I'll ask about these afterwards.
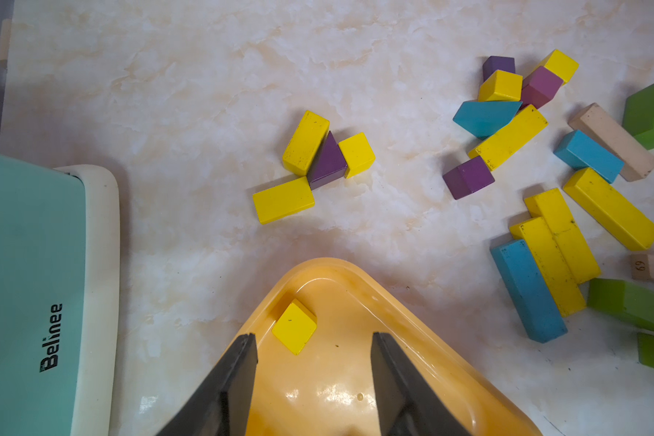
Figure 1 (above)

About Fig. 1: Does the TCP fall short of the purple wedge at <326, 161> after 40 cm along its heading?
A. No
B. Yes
A. No
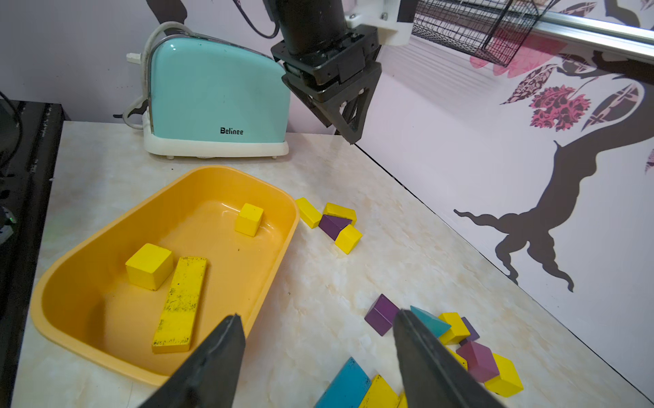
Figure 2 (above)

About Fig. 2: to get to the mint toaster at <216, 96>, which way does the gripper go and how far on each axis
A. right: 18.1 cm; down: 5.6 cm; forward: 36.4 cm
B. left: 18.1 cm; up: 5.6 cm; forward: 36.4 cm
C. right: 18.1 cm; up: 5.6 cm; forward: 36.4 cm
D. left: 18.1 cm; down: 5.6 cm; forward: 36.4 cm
B. left: 18.1 cm; up: 5.6 cm; forward: 36.4 cm
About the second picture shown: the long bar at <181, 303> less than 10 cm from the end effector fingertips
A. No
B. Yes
A. No
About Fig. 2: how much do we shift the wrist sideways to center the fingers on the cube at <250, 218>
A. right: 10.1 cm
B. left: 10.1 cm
B. left: 10.1 cm
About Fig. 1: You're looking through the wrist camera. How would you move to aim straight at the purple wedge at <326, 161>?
Right: 1.6 cm; up: 1.7 cm
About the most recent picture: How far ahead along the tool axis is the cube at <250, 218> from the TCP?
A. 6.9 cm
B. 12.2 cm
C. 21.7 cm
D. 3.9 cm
C. 21.7 cm
